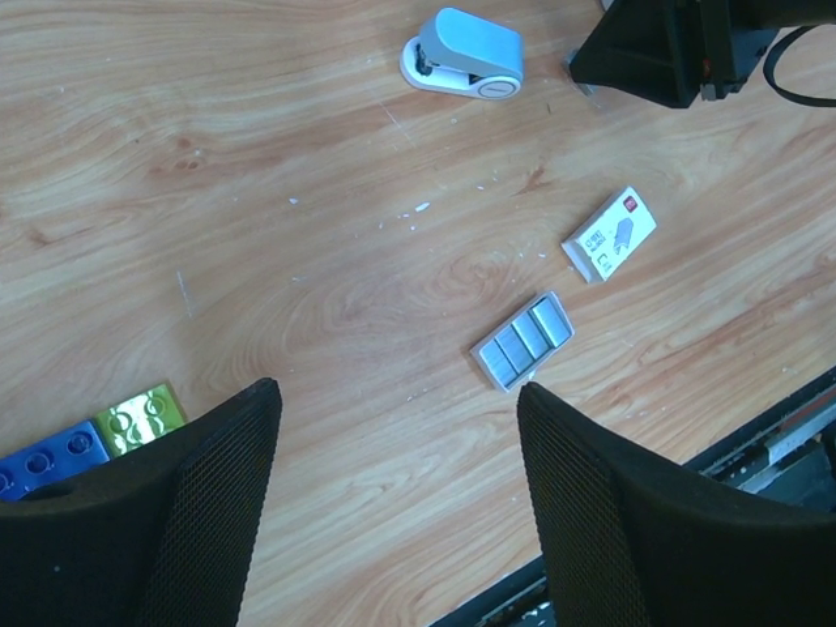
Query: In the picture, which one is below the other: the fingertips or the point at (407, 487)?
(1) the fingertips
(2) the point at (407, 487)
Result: (2) the point at (407, 487)
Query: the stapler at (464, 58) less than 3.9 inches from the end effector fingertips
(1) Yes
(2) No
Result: (2) No
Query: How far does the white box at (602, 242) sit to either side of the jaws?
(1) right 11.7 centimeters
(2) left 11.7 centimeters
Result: (1) right 11.7 centimeters
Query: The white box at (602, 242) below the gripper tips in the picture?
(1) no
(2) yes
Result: (1) no
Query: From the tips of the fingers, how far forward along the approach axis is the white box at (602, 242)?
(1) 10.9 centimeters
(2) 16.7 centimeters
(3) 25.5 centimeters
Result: (2) 16.7 centimeters
